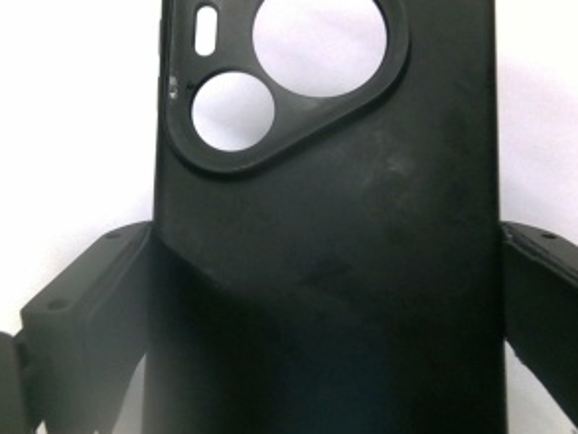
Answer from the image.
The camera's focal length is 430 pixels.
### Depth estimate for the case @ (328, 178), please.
7.7 centimetres

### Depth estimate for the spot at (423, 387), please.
7.5 centimetres

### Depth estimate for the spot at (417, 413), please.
7.5 centimetres

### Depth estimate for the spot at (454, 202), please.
7.7 centimetres

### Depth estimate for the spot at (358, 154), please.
7.7 centimetres

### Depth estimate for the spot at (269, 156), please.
7.7 centimetres

